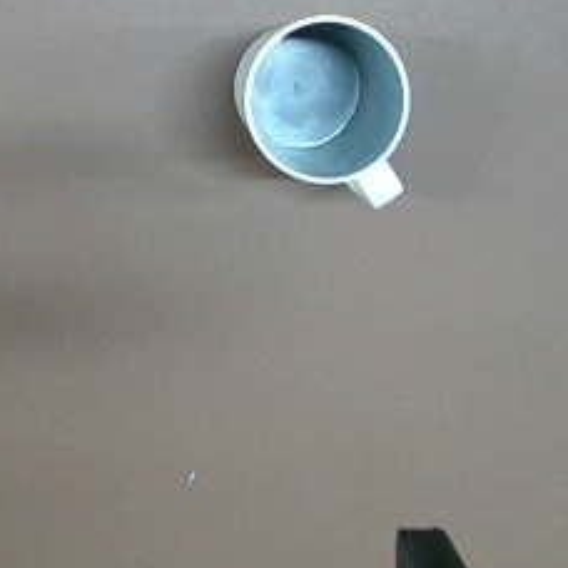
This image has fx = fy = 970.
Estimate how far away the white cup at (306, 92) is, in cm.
51.0
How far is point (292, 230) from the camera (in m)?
0.584
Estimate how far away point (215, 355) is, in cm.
59.7
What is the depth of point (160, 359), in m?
0.597
